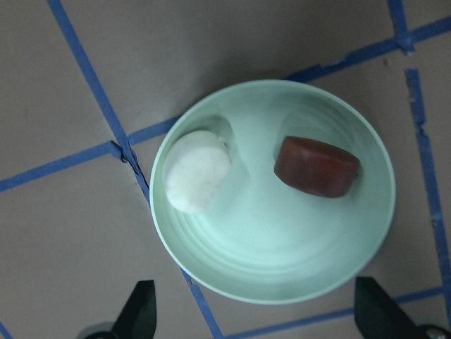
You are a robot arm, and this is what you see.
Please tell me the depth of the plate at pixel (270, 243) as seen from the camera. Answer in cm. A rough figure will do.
28

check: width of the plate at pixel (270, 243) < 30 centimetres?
Yes

